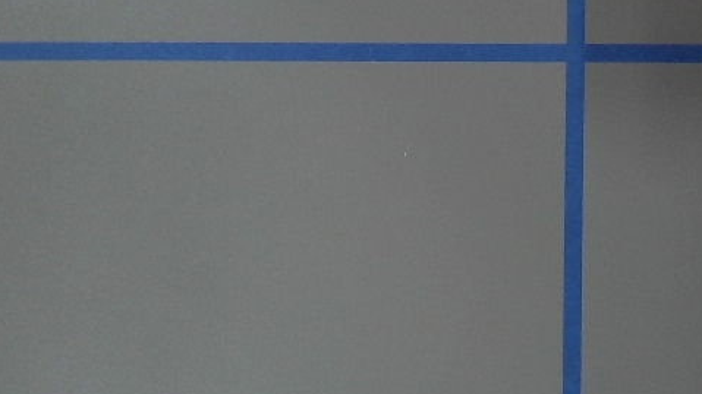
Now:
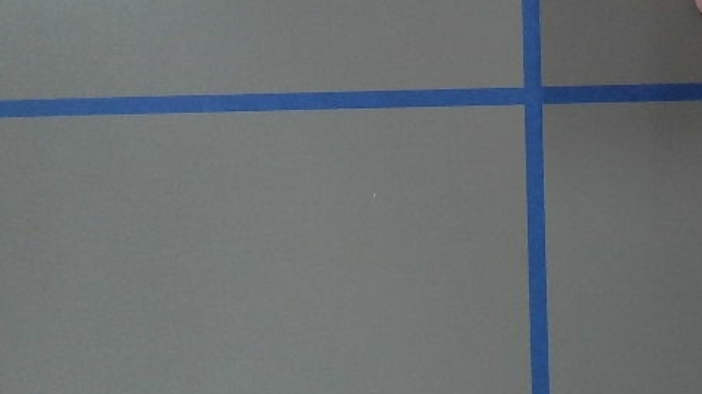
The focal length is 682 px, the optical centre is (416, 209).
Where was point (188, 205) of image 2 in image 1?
[208, 158]
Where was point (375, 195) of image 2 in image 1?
[405, 153]
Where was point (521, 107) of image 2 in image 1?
[562, 65]
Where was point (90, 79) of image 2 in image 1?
[106, 22]
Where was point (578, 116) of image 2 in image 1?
[622, 76]
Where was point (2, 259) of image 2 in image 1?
[11, 210]
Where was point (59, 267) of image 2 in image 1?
[71, 219]
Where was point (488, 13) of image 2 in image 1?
out of view
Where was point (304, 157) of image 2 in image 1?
[331, 111]
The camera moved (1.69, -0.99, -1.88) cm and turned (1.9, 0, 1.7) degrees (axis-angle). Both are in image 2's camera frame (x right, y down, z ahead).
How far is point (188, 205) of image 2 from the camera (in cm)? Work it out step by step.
Match in image 1: (208, 158)
Lens distortion: small
With the camera's turn undone = (208, 158) rotated by (-1.9, 0, -1.7) degrees = (207, 187)
Disparity in x = 207 - 188 = 19 px
Pixels from centre = 207 - 416 = -209 px
Depth = (focal length * move right - pixels from centre * move ahead) / disparity = (682 * 1.69 - (-209) * (-1.88)) / 19 = (1152.58 - 392.92) / 19 = 759.66 / 19 = 40.0 cm
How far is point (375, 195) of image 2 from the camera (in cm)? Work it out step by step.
Match in image 1: (405, 153)
Lens distortion: small
With the camera's turn undone = (405, 153) rotated by (-1.9, 0, -1.7) degrees = (404, 176)
Disparity in x = 404 - 375 = 29 px
Pixels from centre = 404 - 416 = -12 px
Depth = (focal length * move right - pixels from centre * move ahead) / disparity = (682 * 1.69 - (-12) * (-1.88)) / 29 = (1152.58 - 22.56) / 29 = 1130.02 / 29 = 39.0 cm
